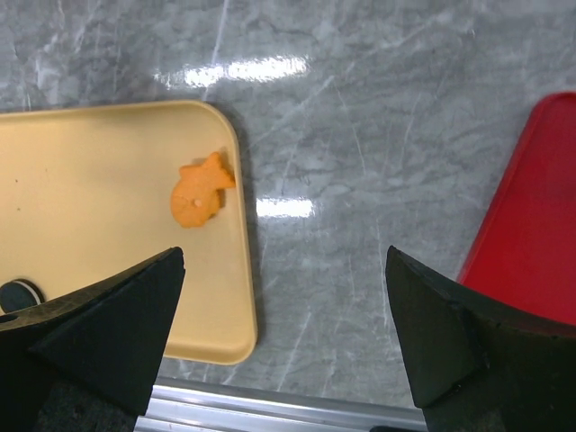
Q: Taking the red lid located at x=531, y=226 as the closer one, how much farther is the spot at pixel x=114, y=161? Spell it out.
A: fifty-nine millimetres
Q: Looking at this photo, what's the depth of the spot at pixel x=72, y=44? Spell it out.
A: two hundred sixty-seven millimetres
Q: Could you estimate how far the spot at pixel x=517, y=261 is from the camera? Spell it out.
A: two hundred thirty-five millimetres
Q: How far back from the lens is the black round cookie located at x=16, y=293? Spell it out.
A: three hundred forty-five millimetres
